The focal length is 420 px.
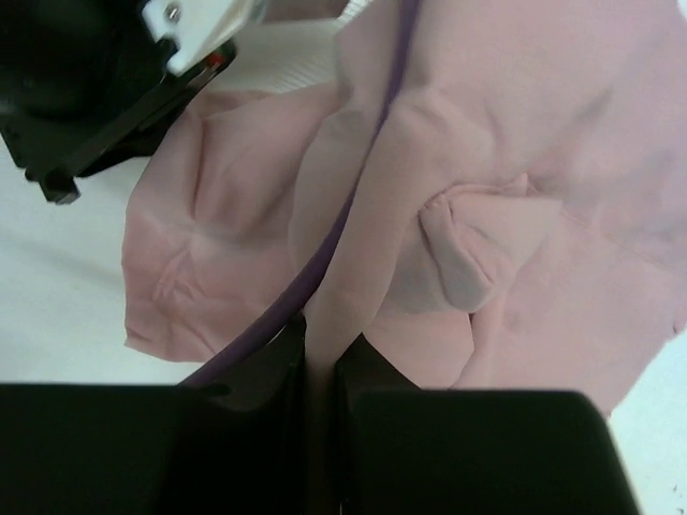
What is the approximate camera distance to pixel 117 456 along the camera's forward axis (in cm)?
3.0

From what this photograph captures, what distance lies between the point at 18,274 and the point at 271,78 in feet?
0.697

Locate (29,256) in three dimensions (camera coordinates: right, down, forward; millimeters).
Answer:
(-207, -4, 275)

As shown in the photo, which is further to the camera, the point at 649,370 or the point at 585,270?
the point at 649,370

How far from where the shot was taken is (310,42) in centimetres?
23.5

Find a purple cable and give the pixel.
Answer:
(322, 268)

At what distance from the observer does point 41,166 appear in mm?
156

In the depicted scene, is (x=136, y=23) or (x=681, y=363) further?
(x=681, y=363)

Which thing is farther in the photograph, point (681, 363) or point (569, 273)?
point (681, 363)

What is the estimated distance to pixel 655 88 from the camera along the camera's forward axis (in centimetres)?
23.5

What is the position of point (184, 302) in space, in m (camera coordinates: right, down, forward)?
(-0.101, 0.024, 0.266)

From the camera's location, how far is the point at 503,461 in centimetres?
3.0

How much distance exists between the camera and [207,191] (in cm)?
24.0

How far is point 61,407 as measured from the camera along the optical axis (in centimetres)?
3.3

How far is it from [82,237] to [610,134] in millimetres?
325

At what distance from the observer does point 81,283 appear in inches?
11.16

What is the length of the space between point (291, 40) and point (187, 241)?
0.131 meters

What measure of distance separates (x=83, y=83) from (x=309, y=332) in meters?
0.116
